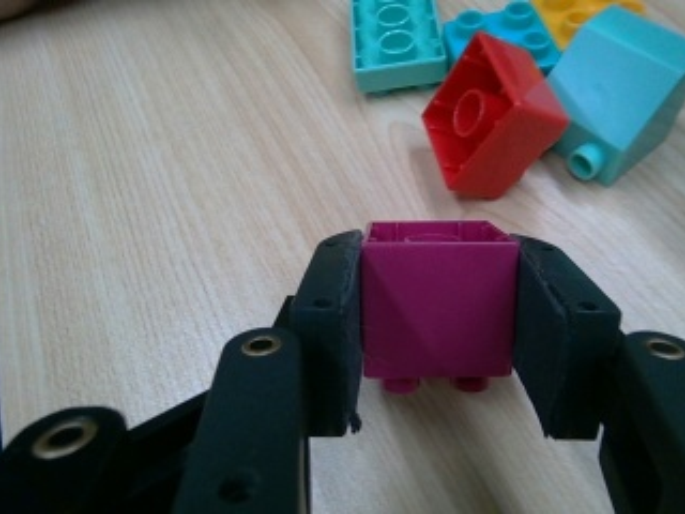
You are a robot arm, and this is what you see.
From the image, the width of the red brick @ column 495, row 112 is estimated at 0.037 m.
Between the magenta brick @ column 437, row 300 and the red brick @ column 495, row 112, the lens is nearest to the magenta brick.
